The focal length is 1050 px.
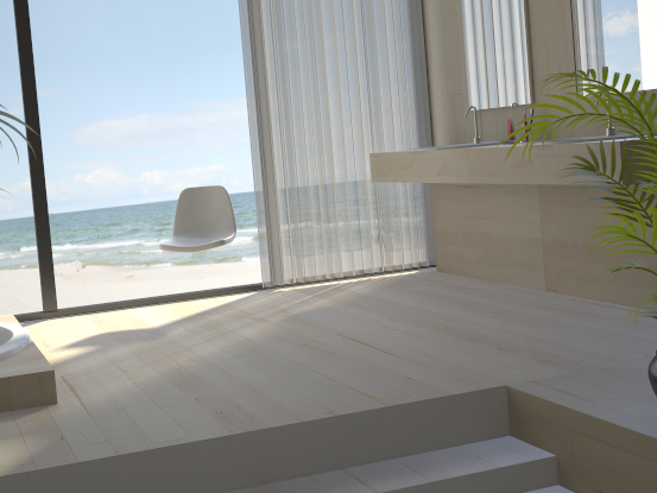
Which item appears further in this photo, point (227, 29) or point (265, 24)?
point (227, 29)

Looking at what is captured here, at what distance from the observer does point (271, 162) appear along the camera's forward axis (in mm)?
6247

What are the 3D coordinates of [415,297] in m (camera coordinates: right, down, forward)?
(0.46, 0.27, 5.65)

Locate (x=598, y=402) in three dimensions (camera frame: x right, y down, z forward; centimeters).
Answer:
(83, 48, 329)

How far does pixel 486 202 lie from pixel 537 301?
91 cm

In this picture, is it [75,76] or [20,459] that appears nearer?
[20,459]

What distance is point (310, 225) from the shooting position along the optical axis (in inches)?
250

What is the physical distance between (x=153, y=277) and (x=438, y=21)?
10616mm

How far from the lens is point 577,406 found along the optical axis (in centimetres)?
325

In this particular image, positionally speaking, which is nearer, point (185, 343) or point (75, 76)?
point (185, 343)

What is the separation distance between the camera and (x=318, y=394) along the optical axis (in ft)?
12.0

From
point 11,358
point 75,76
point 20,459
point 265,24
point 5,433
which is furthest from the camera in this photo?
point 75,76

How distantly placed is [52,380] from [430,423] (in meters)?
1.38

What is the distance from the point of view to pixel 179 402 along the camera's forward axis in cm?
371

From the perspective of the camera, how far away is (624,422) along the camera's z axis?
10.0 feet

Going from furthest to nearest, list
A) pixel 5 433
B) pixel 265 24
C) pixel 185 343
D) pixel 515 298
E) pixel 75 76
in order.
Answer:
pixel 75 76, pixel 265 24, pixel 515 298, pixel 185 343, pixel 5 433

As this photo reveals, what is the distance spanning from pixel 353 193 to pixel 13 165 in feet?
34.3

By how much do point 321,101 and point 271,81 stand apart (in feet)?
1.14

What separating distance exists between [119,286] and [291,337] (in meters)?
11.9

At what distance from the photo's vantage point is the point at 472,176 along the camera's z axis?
17.3ft

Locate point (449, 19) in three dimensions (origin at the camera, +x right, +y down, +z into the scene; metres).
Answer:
(0.74, -1.38, 6.37)

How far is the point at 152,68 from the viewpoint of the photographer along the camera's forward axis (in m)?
16.1

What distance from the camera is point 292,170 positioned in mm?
6308
